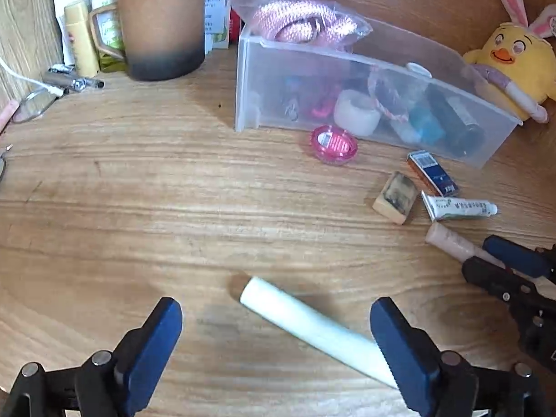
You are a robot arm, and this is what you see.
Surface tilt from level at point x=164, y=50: 89°
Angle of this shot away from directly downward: 37°
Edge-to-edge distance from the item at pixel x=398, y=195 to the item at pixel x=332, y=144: 3.1 cm
